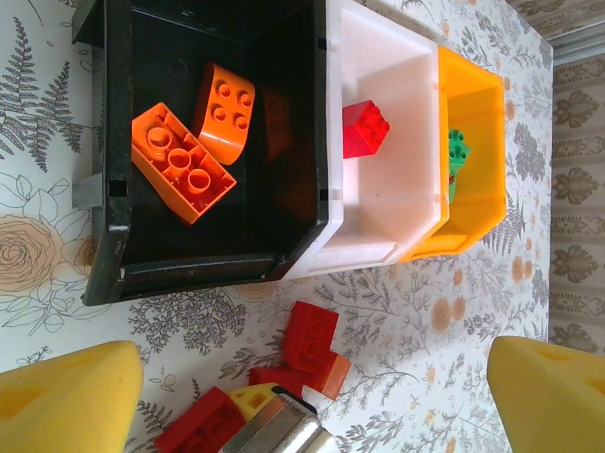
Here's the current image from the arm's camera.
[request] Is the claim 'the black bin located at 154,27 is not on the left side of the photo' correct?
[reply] no
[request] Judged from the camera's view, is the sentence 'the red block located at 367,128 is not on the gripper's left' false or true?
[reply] true
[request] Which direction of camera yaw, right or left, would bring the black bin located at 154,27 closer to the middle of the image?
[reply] left
